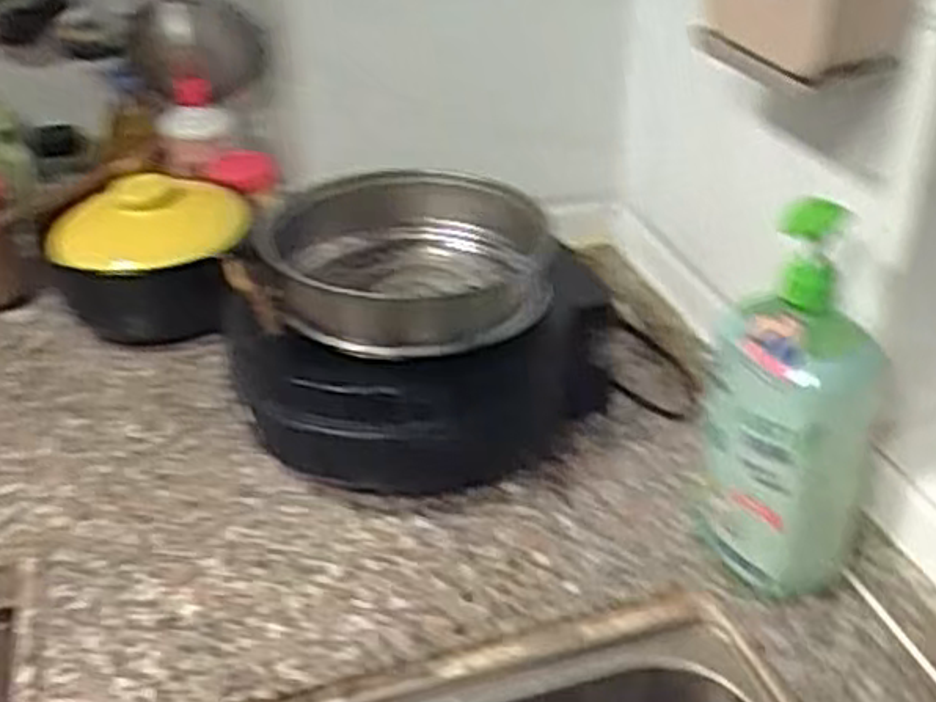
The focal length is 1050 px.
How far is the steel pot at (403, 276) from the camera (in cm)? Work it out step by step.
Edges: (261, 261), (557, 244)
Physical size ≈ 24.3 cm
Size in pixels = √((557 - 261)² + (261 - 244)²) = 296 px
Depth = focal length × physical size / size in pixels = 1050 × 24.3 / 296 = 86.2 cm
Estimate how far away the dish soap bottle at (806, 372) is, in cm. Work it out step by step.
Edges: (829, 199), (755, 589)
Physical size ≈ 27.3 cm
Size in pixels = √((829 - 755)² + (589 - 199)²) = 397 px
Depth = focal length × physical size / size in pixels = 1050 × 27.3 / 397 = 72.2 cm
